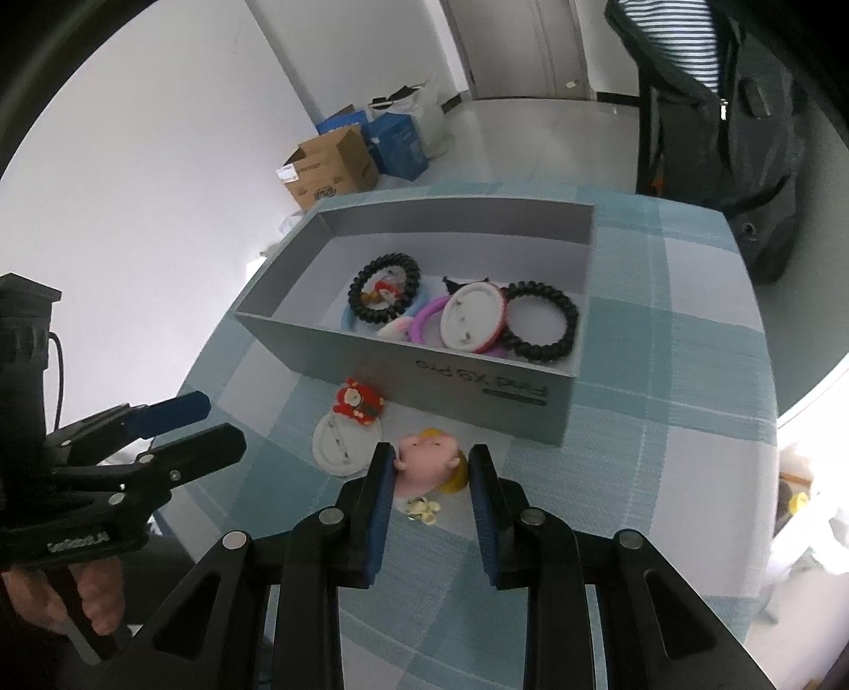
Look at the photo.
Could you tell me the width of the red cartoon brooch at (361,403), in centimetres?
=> 1.8 cm wide.
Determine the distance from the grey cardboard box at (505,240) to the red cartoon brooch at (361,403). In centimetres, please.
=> 11.6 cm or so.
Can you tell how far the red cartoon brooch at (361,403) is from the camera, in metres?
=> Roughly 0.160 m from the viewpoint.
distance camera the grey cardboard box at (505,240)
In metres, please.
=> Maybe 0.168 m.
